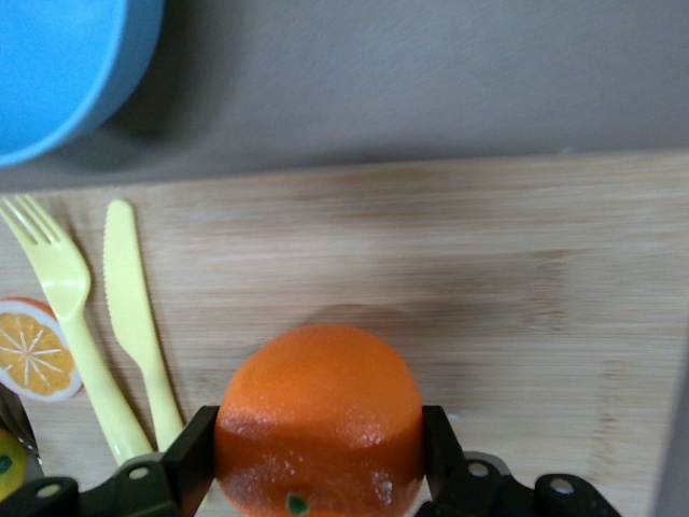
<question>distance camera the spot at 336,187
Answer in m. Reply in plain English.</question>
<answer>The estimated depth of the spot at 336,187 from the camera is 0.17m.</answer>
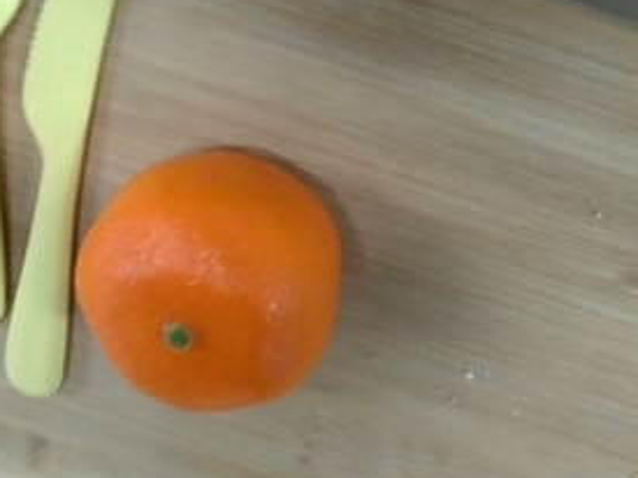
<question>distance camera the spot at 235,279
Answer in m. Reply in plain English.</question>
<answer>The estimated depth of the spot at 235,279 from the camera is 0.24m.</answer>
